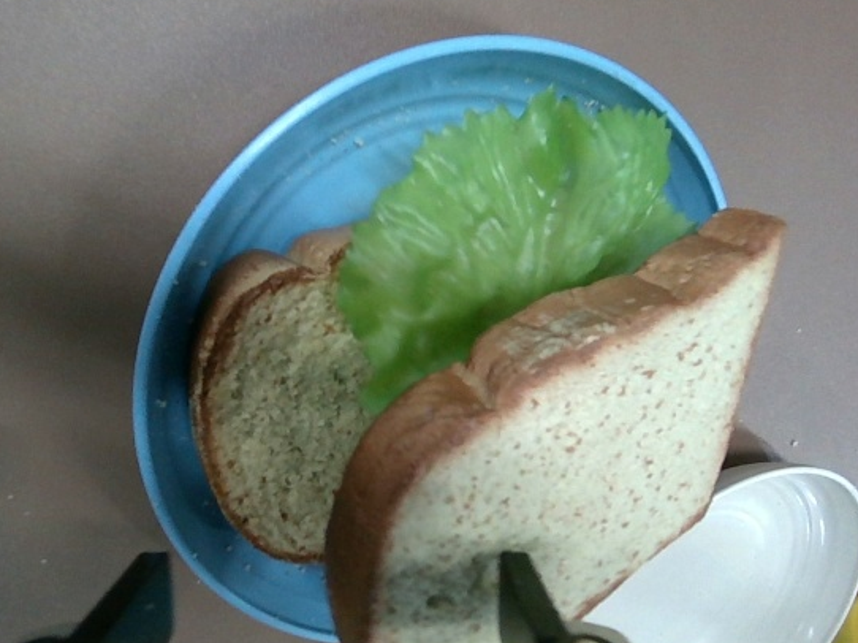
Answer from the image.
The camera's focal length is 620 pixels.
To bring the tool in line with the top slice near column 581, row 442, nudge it right.
